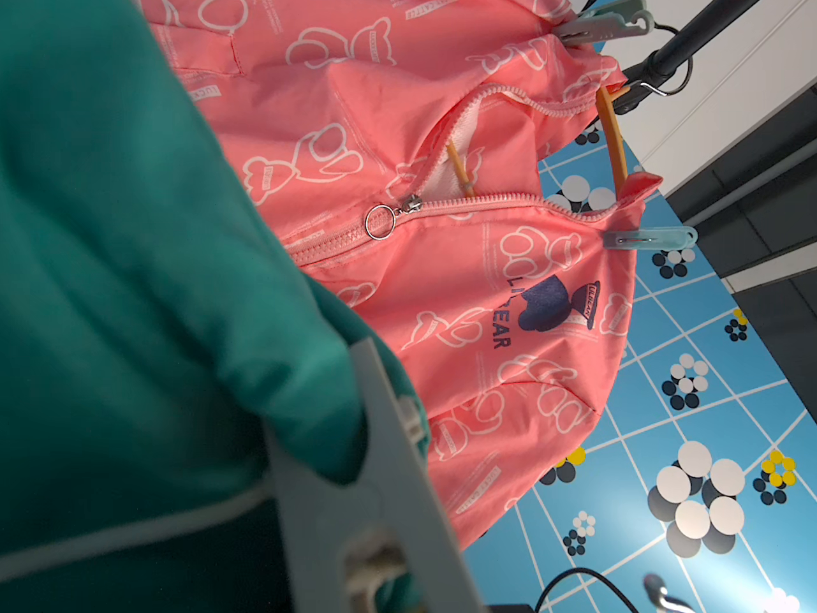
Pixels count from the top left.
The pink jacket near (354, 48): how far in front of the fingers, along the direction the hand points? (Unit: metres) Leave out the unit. 0.227
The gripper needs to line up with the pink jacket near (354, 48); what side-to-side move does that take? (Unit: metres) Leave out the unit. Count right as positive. -0.013
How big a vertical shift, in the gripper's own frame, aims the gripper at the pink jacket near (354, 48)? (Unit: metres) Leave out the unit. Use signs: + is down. -0.092
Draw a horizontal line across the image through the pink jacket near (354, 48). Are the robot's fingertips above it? no
